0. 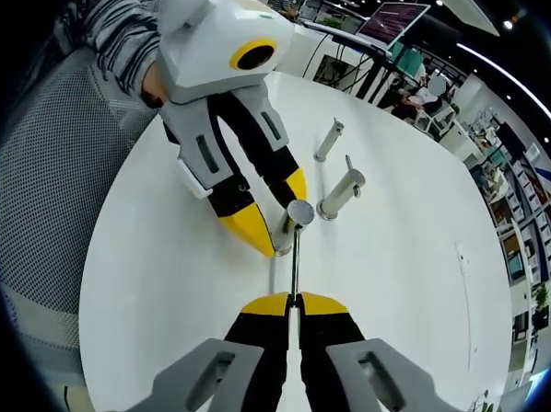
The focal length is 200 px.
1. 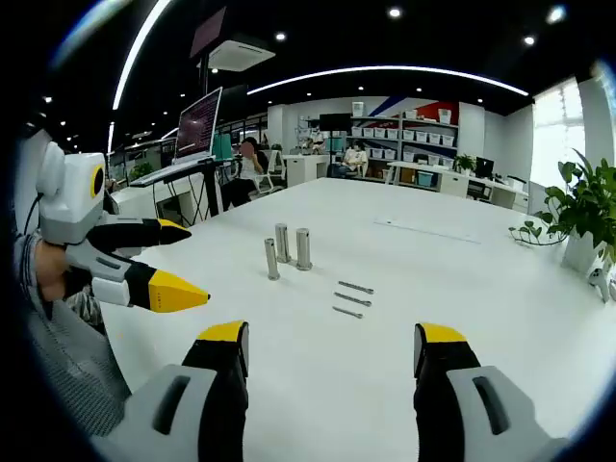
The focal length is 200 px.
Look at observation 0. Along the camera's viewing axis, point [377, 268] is 19.6 cm out.
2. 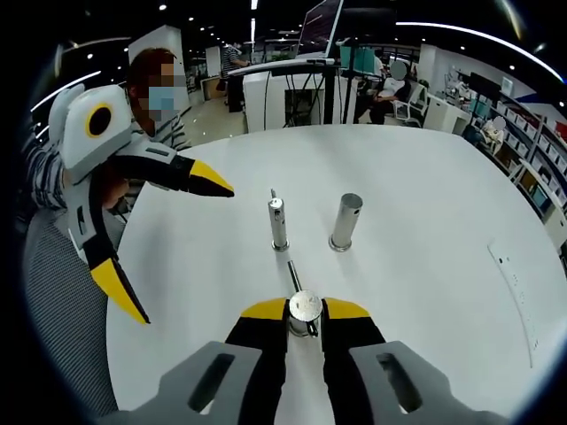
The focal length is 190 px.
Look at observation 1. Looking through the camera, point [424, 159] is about 417.5 cm away.
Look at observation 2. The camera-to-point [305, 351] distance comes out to 12.9 cm.
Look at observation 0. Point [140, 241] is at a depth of 15.0 cm.
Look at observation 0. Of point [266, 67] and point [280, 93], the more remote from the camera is point [280, 93].
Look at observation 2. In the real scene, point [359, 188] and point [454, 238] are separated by 17.3 cm, point to point.
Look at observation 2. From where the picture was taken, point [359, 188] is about 27.1 cm away.
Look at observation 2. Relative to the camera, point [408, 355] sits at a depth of 4.3 cm.
